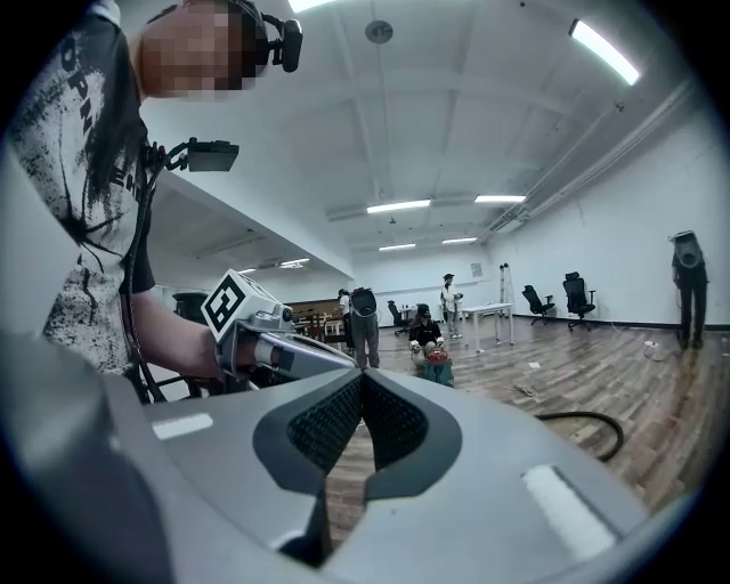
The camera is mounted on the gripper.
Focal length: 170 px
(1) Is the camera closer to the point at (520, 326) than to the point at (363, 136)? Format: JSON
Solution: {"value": false}
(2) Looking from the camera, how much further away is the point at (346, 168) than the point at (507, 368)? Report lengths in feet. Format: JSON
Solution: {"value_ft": 4.0}
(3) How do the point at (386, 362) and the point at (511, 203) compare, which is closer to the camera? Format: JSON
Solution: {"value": "point at (386, 362)"}
